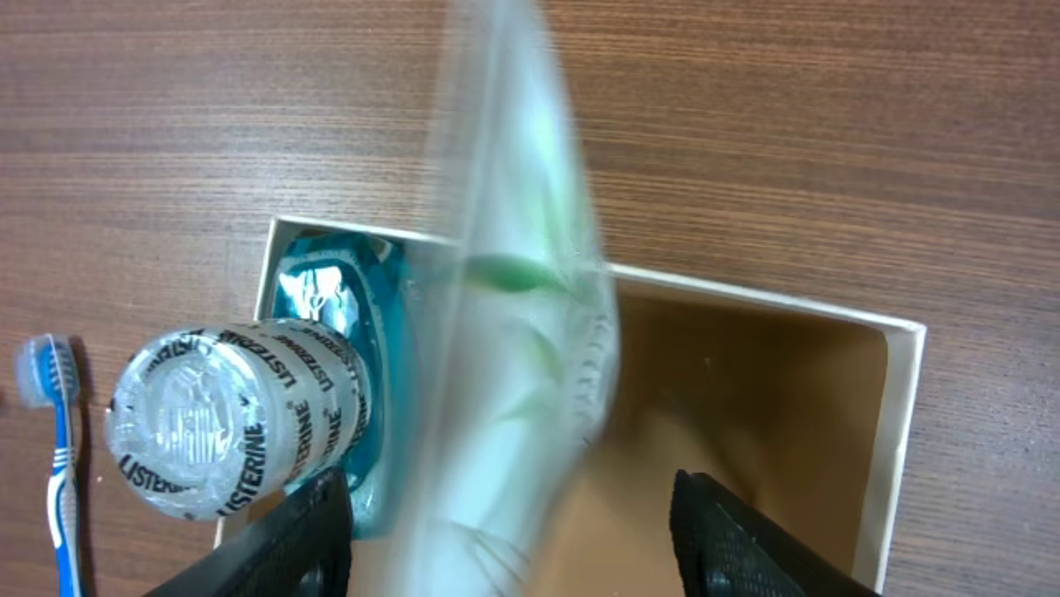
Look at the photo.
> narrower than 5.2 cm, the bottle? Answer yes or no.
Yes
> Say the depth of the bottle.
8.2 cm
